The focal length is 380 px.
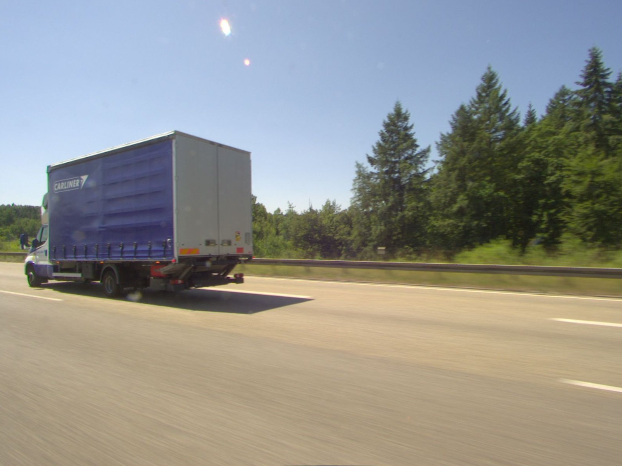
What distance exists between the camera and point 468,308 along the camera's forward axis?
8.54 m

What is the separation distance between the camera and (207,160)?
8.52m

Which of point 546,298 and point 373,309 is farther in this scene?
point 546,298

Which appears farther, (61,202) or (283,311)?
(61,202)

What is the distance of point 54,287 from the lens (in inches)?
505

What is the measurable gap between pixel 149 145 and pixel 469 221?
41.2 meters

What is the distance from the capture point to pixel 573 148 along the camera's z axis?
52.4 meters

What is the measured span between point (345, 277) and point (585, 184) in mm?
35384

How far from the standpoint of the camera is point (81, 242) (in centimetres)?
1141

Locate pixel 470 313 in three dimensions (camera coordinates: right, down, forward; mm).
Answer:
(3415, 1658, 7998)

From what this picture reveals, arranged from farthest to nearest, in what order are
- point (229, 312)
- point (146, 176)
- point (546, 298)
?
point (546, 298) > point (146, 176) > point (229, 312)

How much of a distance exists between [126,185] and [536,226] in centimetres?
4934

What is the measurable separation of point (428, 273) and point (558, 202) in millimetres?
39130

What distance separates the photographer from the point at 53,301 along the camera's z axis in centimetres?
969

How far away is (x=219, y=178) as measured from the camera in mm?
8831

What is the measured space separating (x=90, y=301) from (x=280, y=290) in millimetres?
5060

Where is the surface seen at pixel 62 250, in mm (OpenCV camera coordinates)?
(-8061, 547, 12693)

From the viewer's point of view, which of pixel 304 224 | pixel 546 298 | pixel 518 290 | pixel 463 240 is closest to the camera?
pixel 546 298

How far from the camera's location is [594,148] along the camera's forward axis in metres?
44.4

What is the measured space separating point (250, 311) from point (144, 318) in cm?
208

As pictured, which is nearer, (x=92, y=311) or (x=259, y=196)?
(x=92, y=311)

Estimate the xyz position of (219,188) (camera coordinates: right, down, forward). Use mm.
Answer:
(-2067, -975, 8801)

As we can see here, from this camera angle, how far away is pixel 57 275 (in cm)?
1305
